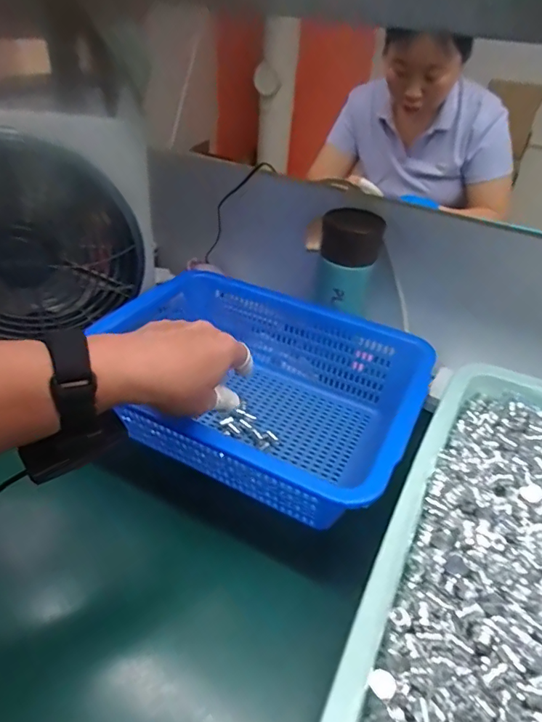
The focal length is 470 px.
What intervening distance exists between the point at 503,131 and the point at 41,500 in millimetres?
1182

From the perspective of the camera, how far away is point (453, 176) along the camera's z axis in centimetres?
112.6

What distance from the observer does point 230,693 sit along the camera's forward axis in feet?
1.691

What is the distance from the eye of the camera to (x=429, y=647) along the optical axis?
0.969ft

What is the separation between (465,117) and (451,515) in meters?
1.006

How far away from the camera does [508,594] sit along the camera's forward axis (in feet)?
1.040

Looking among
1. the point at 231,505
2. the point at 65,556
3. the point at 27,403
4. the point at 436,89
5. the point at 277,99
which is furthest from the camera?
the point at 277,99

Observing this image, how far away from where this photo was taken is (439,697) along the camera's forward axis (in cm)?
27.8

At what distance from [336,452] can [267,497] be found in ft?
0.400

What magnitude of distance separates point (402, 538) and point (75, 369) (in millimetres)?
248

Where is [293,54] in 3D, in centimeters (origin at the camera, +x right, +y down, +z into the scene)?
(9.5, -131.2, 198.8)

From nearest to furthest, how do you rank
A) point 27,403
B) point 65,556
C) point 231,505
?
point 27,403, point 65,556, point 231,505

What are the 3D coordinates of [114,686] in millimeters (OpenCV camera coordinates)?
(-168, 350, 500)

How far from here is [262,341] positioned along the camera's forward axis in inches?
25.42

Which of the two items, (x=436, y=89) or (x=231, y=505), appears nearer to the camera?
(x=231, y=505)

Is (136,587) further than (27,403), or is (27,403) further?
(136,587)

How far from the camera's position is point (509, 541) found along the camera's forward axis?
1.157ft

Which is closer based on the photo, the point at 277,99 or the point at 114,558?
the point at 114,558

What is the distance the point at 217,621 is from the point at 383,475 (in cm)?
30.2

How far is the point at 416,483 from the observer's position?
36.3cm

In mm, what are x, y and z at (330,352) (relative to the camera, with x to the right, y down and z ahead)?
(77, -11, 601)

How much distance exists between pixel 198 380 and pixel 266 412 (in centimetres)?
23.1

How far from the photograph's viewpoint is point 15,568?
0.461 metres
